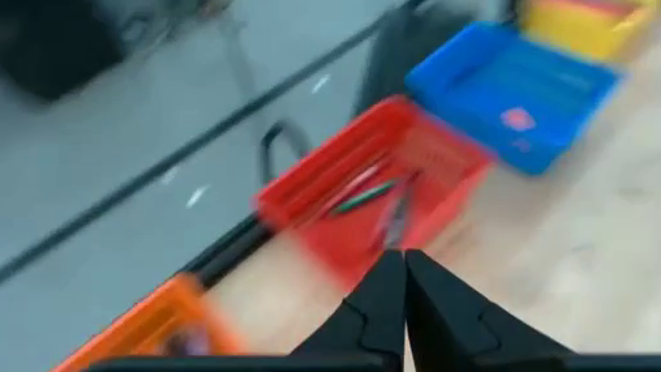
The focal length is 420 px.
depth check: the spot at pixel (606, 68) beyond the spot at pixel (214, 349)? Answer yes or no.

Yes.

depth check: the spot at pixel (391, 259) beyond the spot at pixel (247, 260)? Answer yes or no.

No.

I want to know how far the spot at pixel (286, 239) is from the spot at pixel (391, 259). I need it in mm. Digits only.

271

